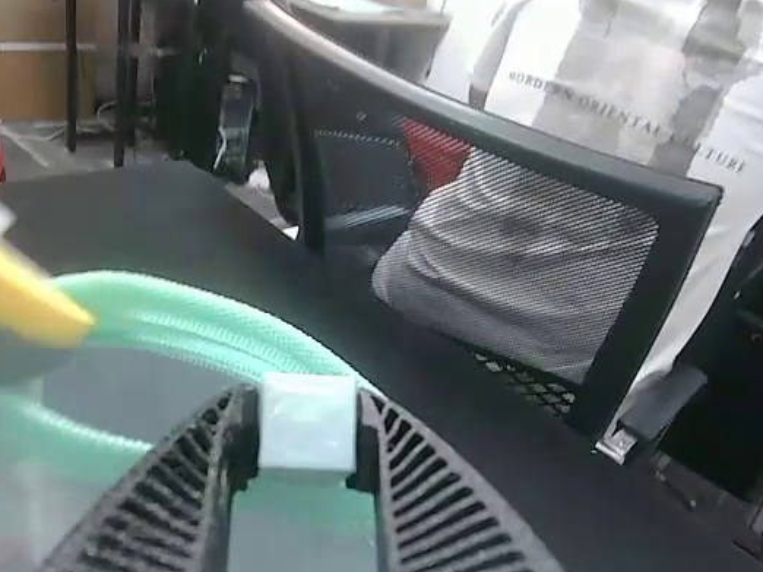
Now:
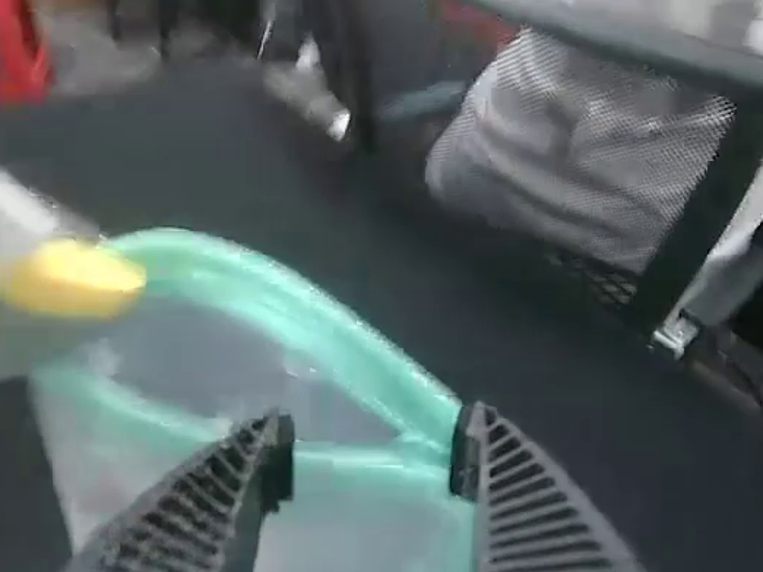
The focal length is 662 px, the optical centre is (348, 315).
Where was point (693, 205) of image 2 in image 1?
[624, 317]
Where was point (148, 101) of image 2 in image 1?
[101, 192]
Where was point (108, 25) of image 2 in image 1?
[66, 137]
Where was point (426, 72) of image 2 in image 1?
[374, 187]
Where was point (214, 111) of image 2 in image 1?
[167, 205]
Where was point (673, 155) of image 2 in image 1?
[605, 271]
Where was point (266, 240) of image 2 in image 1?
hidden
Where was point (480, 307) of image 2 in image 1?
[427, 403]
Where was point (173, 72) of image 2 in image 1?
[129, 167]
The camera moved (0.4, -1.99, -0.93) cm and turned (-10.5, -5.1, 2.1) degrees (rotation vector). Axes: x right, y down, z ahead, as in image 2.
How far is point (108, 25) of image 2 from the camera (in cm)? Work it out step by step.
Same point in image 1: (66, 137)
Lens distortion: small
Corrected for the turn = (66, 137) rotated by (10.5, 5.1, -2.1) degrees = (108, 18)
Shift in y = 18 − 25 = -7 px, too small to triangulate
Depth by eye ≈ 192.4 cm
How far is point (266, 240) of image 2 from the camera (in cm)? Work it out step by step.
Same point in image 1: hidden, so can't triangulate
Depth by eye ≈ 46.0 cm
